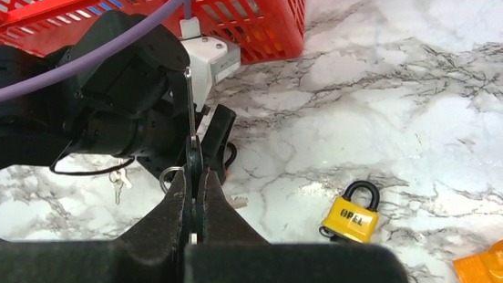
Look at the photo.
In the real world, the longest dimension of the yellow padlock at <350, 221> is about 6.6 cm.
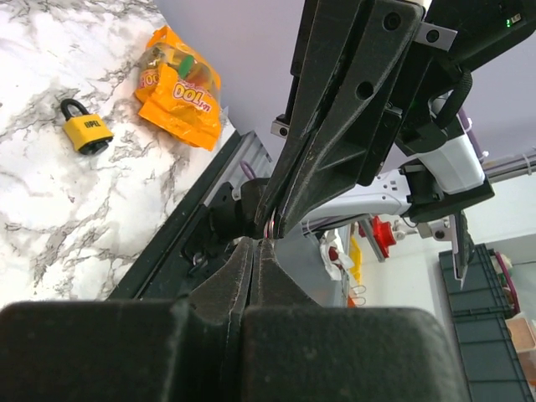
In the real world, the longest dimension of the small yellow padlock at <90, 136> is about 7.3 cm.
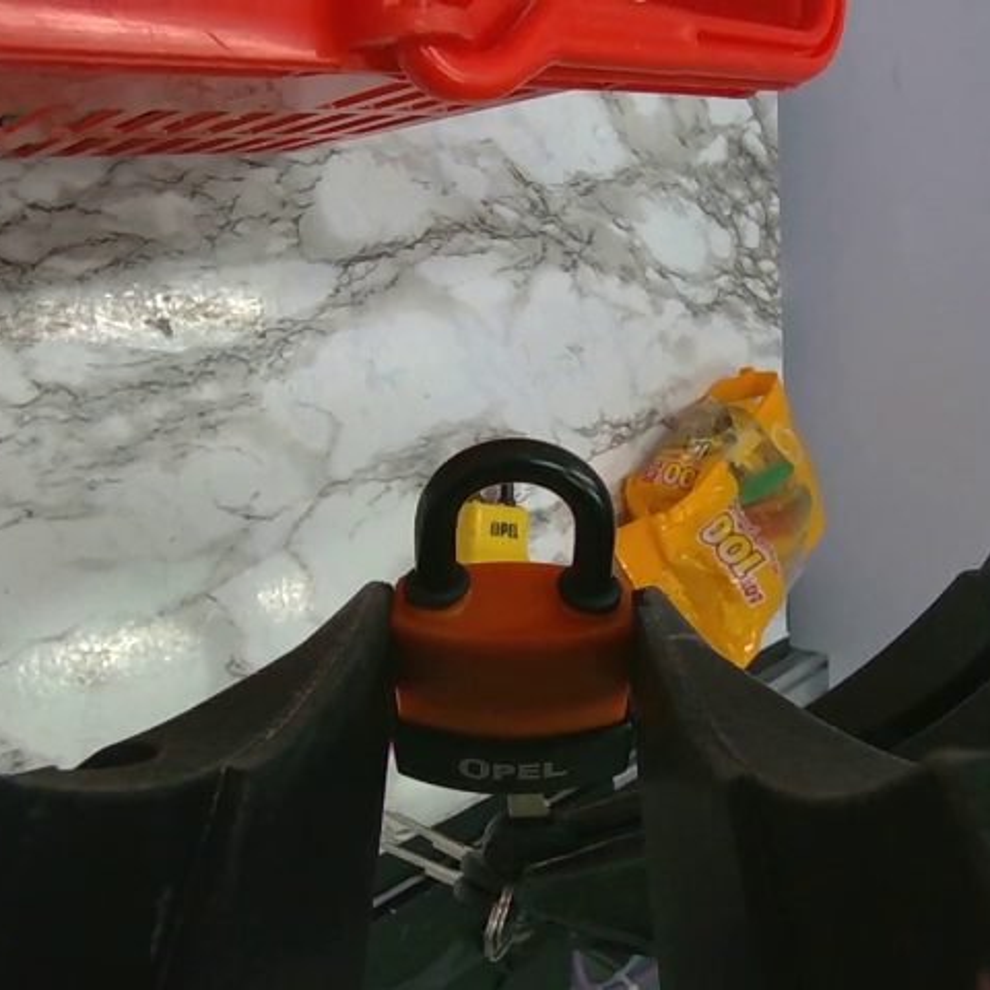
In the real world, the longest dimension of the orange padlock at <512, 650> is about 5.9 cm.
